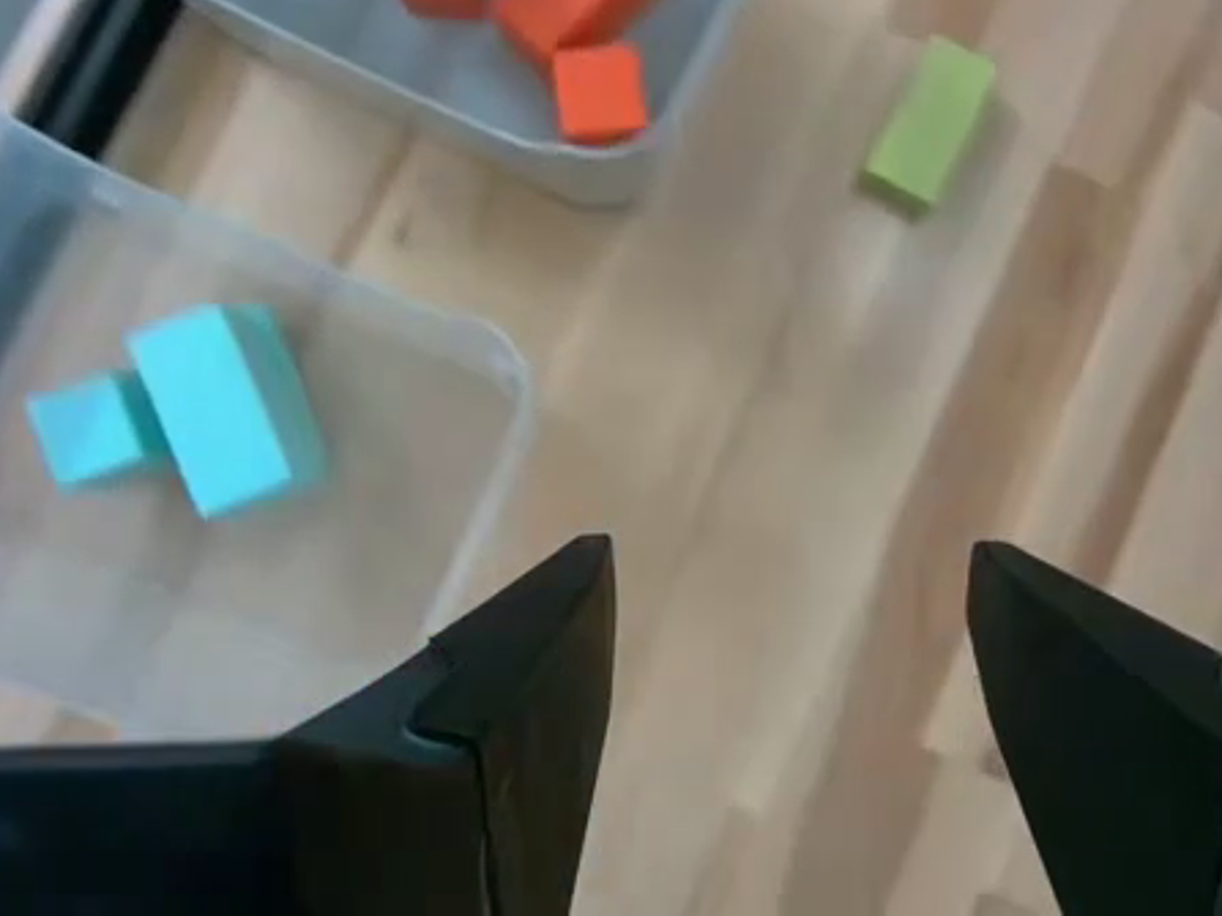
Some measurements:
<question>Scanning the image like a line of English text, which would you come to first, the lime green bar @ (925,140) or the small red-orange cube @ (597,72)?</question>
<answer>The small red-orange cube.</answer>
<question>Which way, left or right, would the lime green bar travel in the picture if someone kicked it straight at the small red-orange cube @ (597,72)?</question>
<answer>Left.</answer>
